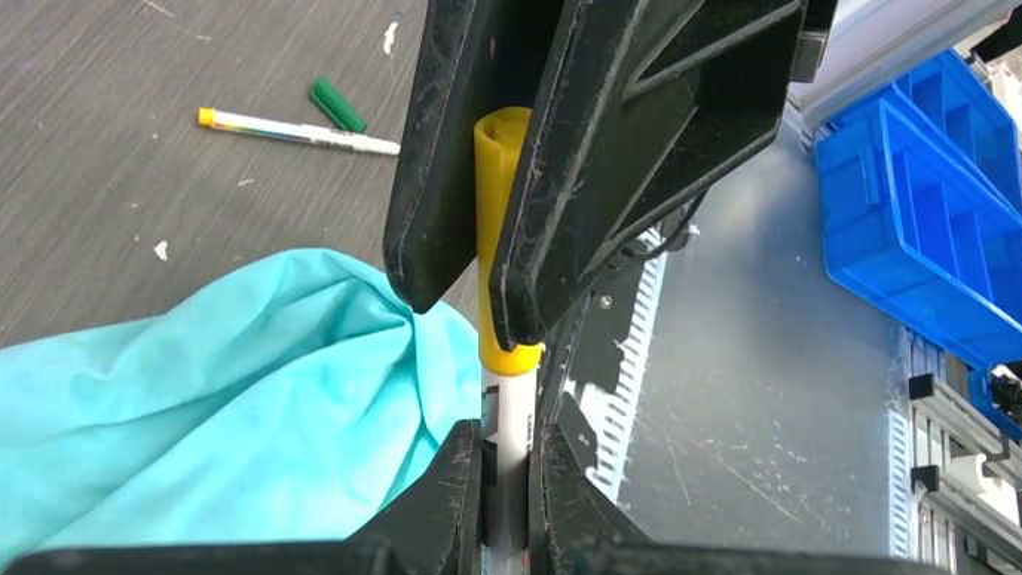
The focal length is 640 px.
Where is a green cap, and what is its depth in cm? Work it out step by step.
Location: (327, 97)
Opposite edges: (314, 83), (358, 132)
Size in pixels = sqrt((358 - 314)**2 + (132 - 83)**2) = 66 px
Actual size ~ 4.0 cm
Distance from the camera = focal length * actual size / size in pixels = 640 * 4.0 / 66 = 38.8 cm
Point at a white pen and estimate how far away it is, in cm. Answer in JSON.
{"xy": [219, 119], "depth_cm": 36.2}
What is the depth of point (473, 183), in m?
0.098
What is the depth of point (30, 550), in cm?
26.1
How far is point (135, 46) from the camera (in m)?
0.356
